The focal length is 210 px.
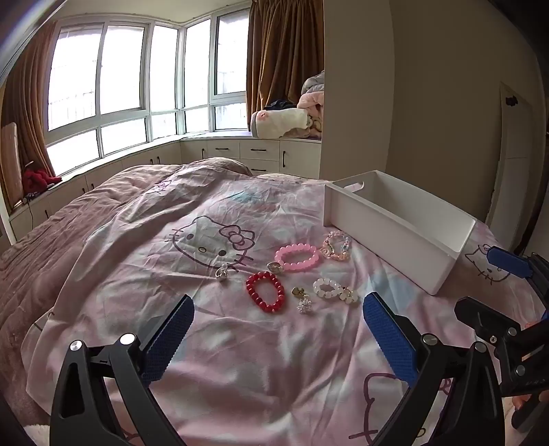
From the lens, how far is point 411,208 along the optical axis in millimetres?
414

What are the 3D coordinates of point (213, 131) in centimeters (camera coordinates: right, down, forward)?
(-77.3, -129.4, 228.0)

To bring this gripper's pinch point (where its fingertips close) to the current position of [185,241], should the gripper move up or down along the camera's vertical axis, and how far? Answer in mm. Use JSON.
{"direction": "up", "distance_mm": 27}

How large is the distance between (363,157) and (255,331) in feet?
3.570

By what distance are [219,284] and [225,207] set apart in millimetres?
225

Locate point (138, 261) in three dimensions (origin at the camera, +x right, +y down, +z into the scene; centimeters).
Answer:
(-23.6, 4.2, 30.2)

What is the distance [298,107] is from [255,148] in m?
0.471

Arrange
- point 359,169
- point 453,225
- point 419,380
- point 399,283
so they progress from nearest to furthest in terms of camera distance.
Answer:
point 419,380
point 399,283
point 453,225
point 359,169

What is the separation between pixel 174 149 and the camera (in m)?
1.768

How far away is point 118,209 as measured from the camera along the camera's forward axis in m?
0.474

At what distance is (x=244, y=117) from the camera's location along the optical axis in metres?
2.096

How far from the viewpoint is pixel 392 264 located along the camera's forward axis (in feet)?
1.116

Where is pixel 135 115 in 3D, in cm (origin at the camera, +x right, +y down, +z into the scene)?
(-158.3, -136.4, 166.7)

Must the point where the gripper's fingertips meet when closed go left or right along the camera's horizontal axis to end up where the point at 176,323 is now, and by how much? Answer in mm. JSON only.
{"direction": "left", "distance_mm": 46}

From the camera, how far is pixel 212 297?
0.911ft

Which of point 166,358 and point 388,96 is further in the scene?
point 388,96

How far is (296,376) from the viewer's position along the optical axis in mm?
192

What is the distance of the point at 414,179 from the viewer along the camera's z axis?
104.8 centimetres

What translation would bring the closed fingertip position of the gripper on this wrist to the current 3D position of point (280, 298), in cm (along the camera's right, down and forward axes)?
(0.5, 5.2, 15.8)

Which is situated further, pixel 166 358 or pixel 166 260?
pixel 166 260

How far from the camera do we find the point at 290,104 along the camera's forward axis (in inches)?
55.82

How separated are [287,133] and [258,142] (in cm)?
24.6

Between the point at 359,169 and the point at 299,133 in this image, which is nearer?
the point at 359,169

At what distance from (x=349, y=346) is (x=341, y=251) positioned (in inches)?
7.51

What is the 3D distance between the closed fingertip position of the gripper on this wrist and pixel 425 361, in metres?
0.096

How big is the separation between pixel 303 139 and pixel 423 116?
2.827 ft

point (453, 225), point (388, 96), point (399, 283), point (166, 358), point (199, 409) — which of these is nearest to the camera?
point (166, 358)
